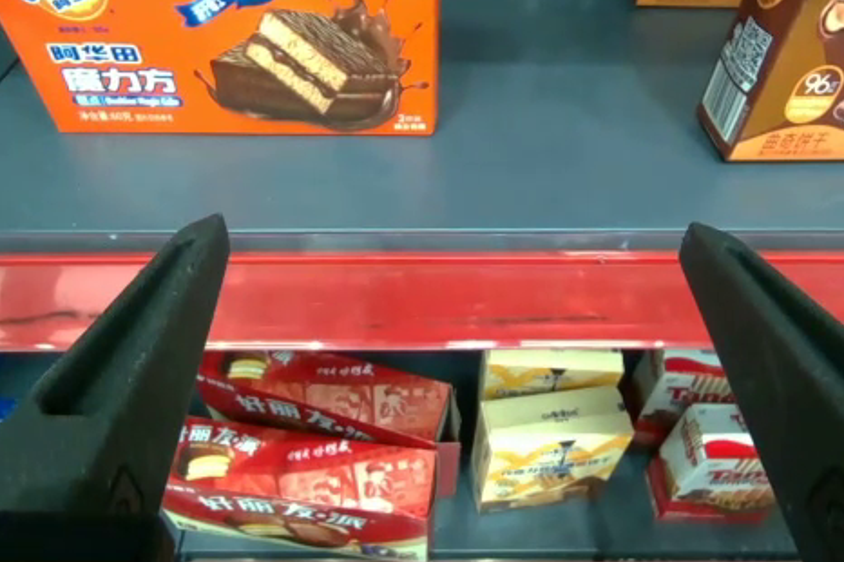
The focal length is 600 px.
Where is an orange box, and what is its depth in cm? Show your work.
Location: (192, 29)
Endpoints: (8, 31), (437, 31)
Span in the image = 437 - 8 = 429 px
Actual span: about 19.3 cm
Depth = focal length * actual span / span in the image = 600 * 19.3 / 429 = 27.0 cm
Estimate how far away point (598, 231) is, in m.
0.240
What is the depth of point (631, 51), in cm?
34.6
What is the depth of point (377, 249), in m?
0.243
